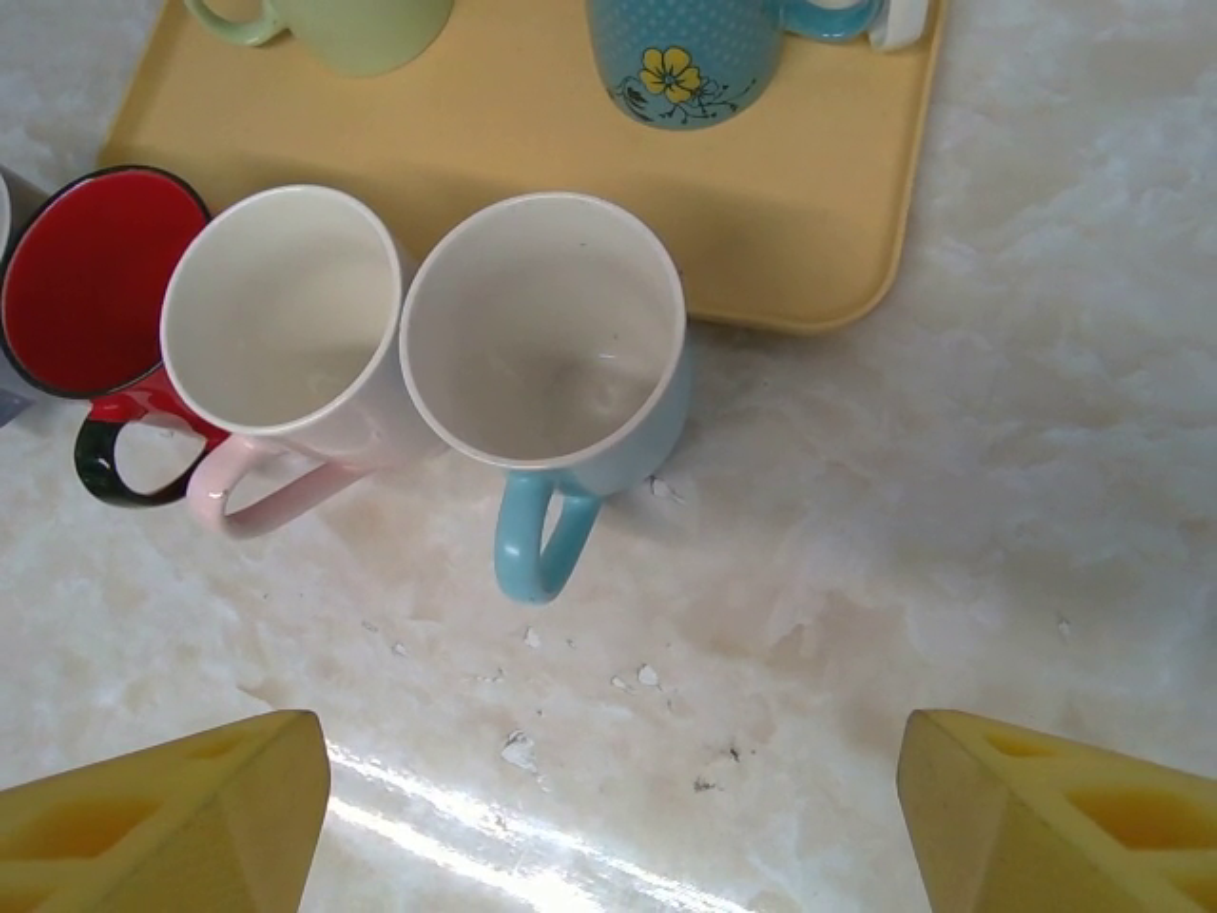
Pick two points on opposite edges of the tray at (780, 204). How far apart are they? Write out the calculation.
Physical size ≈ 35.6 cm
Edge pixels: (162, 166), (915, 166)
Apparent size = 915 − 162 = 753 px
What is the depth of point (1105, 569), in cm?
26.6
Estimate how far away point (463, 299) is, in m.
0.240
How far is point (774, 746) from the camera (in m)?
0.272
